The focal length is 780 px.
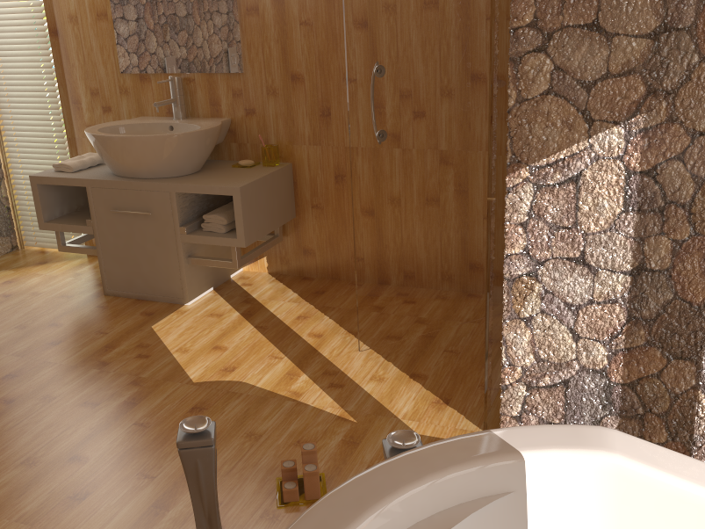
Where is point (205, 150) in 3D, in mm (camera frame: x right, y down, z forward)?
(-664, -514, 3547)

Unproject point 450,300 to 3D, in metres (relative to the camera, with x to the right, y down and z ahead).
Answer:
(0.39, 0.15, 3.12)

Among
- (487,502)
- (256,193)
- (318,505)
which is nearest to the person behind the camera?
(318,505)

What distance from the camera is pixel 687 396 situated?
2.07 meters

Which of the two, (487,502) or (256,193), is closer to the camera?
(487,502)

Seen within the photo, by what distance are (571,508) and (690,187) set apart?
3.56 ft

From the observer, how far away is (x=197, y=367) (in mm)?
2968

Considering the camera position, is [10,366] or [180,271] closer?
[10,366]

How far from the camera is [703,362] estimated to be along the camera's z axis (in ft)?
6.64

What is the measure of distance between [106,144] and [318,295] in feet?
3.78

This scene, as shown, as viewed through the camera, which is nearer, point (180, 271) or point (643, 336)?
point (643, 336)

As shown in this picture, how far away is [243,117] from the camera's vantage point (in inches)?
147

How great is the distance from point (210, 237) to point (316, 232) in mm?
578

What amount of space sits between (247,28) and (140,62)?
62 cm

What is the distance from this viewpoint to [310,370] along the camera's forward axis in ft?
9.52

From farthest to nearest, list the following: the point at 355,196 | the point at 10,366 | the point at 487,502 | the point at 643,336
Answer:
the point at 10,366 > the point at 355,196 > the point at 643,336 > the point at 487,502

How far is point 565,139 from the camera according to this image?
6.49 feet

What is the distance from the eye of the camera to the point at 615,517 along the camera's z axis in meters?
1.10

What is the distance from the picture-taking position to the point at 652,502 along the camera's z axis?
1079mm

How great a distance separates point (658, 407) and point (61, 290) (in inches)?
113

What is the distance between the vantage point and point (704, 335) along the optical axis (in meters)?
2.00

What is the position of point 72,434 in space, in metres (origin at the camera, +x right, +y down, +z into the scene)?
(-0.92, 0.56, 2.54)

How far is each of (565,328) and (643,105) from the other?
0.62 meters
